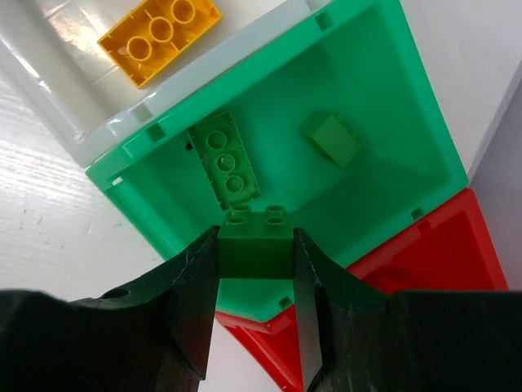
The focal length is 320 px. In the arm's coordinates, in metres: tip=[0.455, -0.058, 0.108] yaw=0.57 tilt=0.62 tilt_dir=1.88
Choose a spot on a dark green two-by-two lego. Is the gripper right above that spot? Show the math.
Dark green two-by-two lego: at (255, 246)
Spot straight below the gripper: (256, 234)
Offset right in the image ≈ -0.002 m
Offset up in the image ≈ 0.000 m
Image right, in the arm's axes = (cos(yaw), sin(yaw)) = (cos(0.57), sin(0.57)) = (0.842, 0.540)
Image up, in the arm's axes = (-sin(yaw), cos(yaw)) = (-0.540, 0.842)
Move = offset right · image right + offset up · image up = -0.002 · (0.842, 0.540) + 0.000 · (-0.540, 0.842) = (-0.002, -0.001) m
Target = tip + move = (0.455, -0.058) + (-0.002, -0.001) = (0.453, -0.059) m
Distance to move = √((-0.002)² + (-0.001)²) = 0.002 m
Lined up (within 0.02 m)? 0.002 < 0.02, so yes
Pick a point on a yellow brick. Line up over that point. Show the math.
Yellow brick: at (159, 37)
Spot straight below the gripper: (256, 234)
Offset right in the image ≈ -0.045 m
Offset up in the image ≈ 0.095 m
Image right, in the arm's axes = (cos(yaw), sin(yaw)) = (cos(0.57), sin(0.57)) = (0.842, 0.540)
Image up, in the arm's axes = (-sin(yaw), cos(yaw)) = (-0.540, 0.842)
Move = offset right · image right + offset up · image up = -0.045 · (0.842, 0.540) + 0.095 · (-0.540, 0.842) = (-0.089, 0.056) m
Target = tip + move = (0.455, -0.058) + (-0.089, 0.056) = (0.366, -0.002) m
Distance to move = √((-0.089)² + 0.056²) = 0.105 m
Lined up before moving (within 0.02 m)? 0.105 ≥ 0.02, so no
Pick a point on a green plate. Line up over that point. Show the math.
Green plate: at (269, 147)
Spot straight below the gripper: (256, 234)
Offset right in the image ≈ 0.022 m
Offset up in the image ≈ 0.029 m
Image right, in the arm's axes = (cos(yaw), sin(yaw)) = (cos(0.57), sin(0.57)) = (0.842, 0.540)
Image up, in the arm's axes = (-sin(yaw), cos(yaw)) = (-0.540, 0.842)
Move = offset right · image right + offset up · image up = 0.022 · (0.842, 0.540) + 0.029 · (-0.540, 0.842) = (0.003, 0.036) m
Target = tip + move = (0.455, -0.058) + (0.003, 0.036) = (0.458, -0.022) m
Distance to move = √(0.003² + 0.036²) = 0.036 m
Lined up before moving (within 0.02 m)? 0.036 ≥ 0.02, so no
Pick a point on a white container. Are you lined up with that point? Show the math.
White container: at (49, 90)
Spot straight below the gripper: (256, 234)
Offset right in the image ≈ -0.098 m
Offset up in the image ≈ 0.066 m
Image right, in the arm's axes = (cos(yaw), sin(yaw)) = (cos(0.57), sin(0.57)) = (0.842, 0.540)
Image up, in the arm's axes = (-sin(yaw), cos(yaw)) = (-0.540, 0.842)
Move = offset right · image right + offset up · image up = -0.098 · (0.842, 0.540) + 0.066 · (-0.540, 0.842) = (-0.118, 0.003) m
Target = tip + move = (0.455, -0.058) + (-0.118, 0.003) = (0.337, -0.055) m
Distance to move = √((-0.118)² + 0.003²) = 0.118 m
Lined up (within 0.02 m)? 0.118 ≥ 0.02, so no
